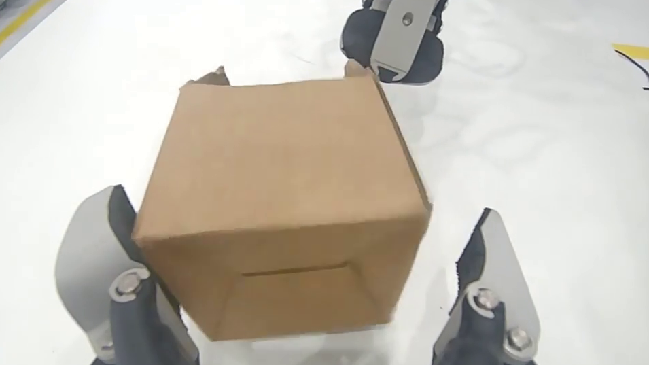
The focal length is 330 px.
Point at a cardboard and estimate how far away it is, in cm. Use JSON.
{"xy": [285, 211], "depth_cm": 8.5}
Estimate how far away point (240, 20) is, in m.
0.326
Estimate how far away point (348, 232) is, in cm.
8.5
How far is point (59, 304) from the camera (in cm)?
16.2
